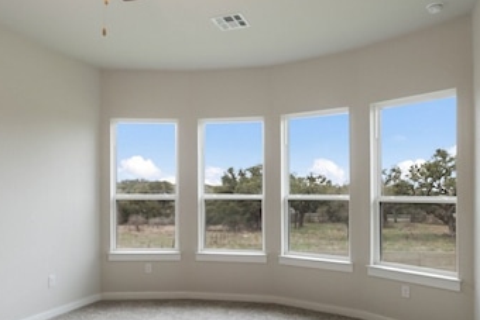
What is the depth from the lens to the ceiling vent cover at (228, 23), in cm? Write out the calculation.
Edges: (215, 24), (246, 20)
True size across the line of sight ≈ 27.5 cm
Size in pixels = √((246 − 215)² + (24 − 20)²) = 31 px
Focal length ≈ 430 px
Depth = focal length × true size / size in pixels = 430 × 27.5 / 31 = 381.5 cm
